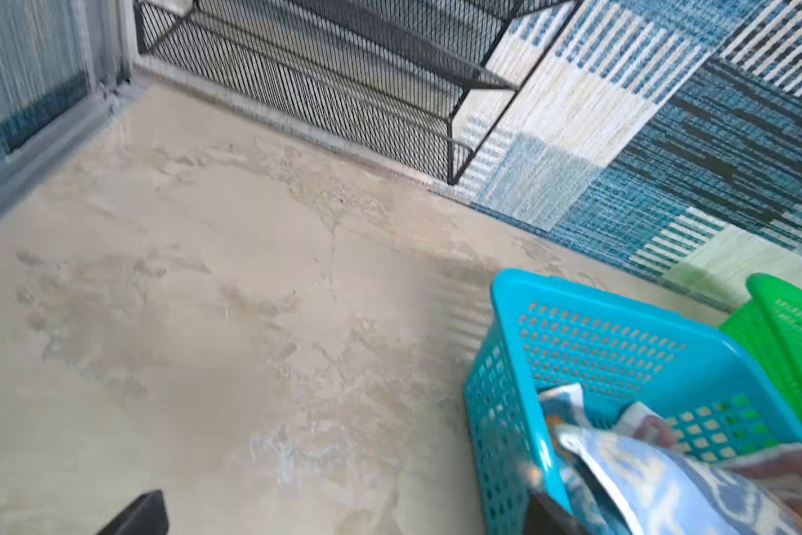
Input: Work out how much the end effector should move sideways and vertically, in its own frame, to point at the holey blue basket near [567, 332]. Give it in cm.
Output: right by 19.3; down by 11.2
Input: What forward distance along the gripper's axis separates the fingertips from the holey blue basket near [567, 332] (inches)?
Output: 7.8
